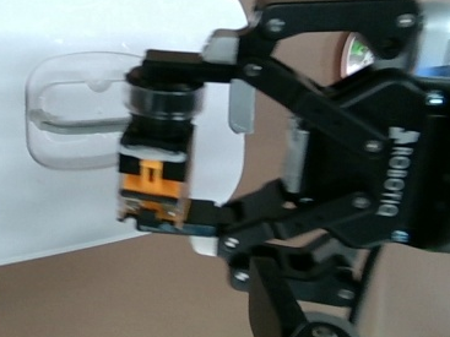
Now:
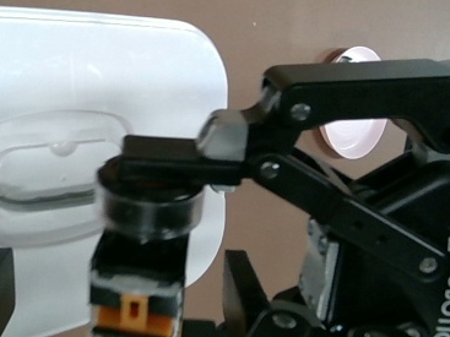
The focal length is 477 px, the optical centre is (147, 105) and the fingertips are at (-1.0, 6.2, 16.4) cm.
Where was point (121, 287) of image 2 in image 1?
[141, 154]
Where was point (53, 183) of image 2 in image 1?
[90, 115]
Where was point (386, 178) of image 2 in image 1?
[348, 82]
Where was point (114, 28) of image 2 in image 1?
out of view
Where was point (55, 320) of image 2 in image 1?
[93, 233]
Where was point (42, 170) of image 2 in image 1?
[80, 103]
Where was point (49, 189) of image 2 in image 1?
[86, 120]
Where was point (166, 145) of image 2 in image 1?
[177, 55]
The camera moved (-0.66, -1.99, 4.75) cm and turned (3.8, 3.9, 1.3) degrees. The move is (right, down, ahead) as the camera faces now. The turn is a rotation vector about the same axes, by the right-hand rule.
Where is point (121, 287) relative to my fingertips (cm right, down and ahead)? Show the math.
Match in image 1: (141, 154)
Lens distortion: small
Corrected for the turn = (141, 154) rotated by (-3.8, -3.9, -1.3) degrees = (110, 187)
Parallax in y = 187 - 287 = -100 px
Pixels from centre = 187 - 105 = 82 px
Depth = (focal length · move down - pixels from centre · move ahead) / parallax = (477 · (-1.99) - 82 · 4.75) / (-100) = (-949.23 - 389.5) / (-100) = -1338.73 / (-100) = 13.4 cm
Right of the camera = (x - centre x) · depth / focal length = (121 - 147) · 13.4 / 477 = -0.7 cm
Down from the camera = (y - centre y) · depth / focal length = (287 - 105) · 13.4 / 477 = 5.1 cm
Offset = (right, down, depth) - fingertips = (-0.7, 5.1, 13.4) - (-1.0, 6.2, 16.4) = (0.3, -1.1, -3.0) cm
Would the fingertips close on that exact spot? maybe
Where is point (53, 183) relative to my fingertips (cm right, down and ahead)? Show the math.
Match in image 1: (90, 115)
Lens distortion: small
Corrected for the turn = (90, 115) rotated by (-3.8, -3.9, -1.3) degrees = (57, 149)
Parallax in y = 149 - 183 = -34 px
Pixels from centre = 149 - 105 = 44 px
Depth = (focal length · move down - pixels from centre · move ahead) / parallax = (477 · (-1.99) - 44 · 4.75) / (-34) = (-949.23 - 209) / (-34) = -1158.23 / (-34) = 34.1 cm
Right of the camera = (x - centre x) · depth / focal length = (53 - 147) · 34.1 / 477 = -6.7 cm
Down from the camera = (y - centre y) · depth / focal length = (183 - 105) · 34.1 / 477 = 5.6 cm
Offset = (right, down, depth) - fingertips = (-6.7, 5.6, 34.1) - (-1.0, 6.2, 16.4) = (-5.7, -0.6, 17.7) cm
Would the fingertips close on that exact spot? no
